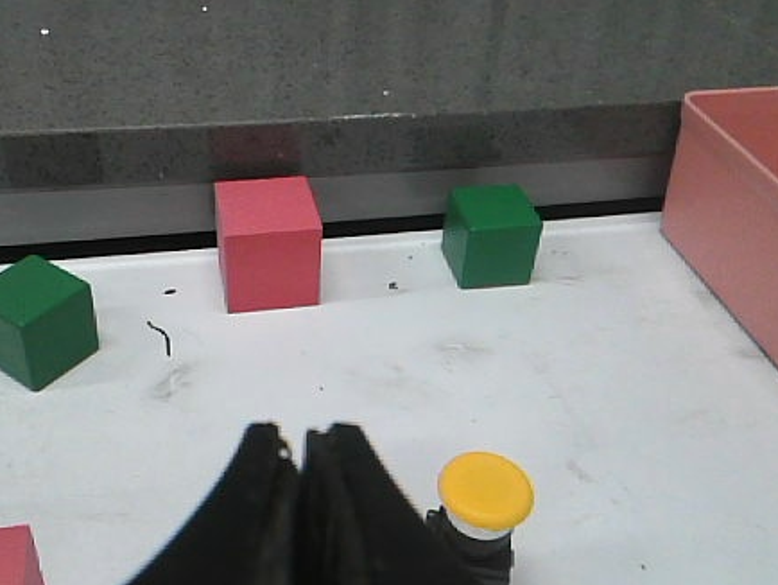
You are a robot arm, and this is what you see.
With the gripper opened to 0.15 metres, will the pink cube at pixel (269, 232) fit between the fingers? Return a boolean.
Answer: true
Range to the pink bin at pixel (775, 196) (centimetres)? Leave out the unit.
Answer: 49.6
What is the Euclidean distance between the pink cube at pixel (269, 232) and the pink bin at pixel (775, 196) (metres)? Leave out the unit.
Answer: 0.285
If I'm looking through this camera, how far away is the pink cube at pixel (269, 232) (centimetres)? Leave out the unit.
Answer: 51.5
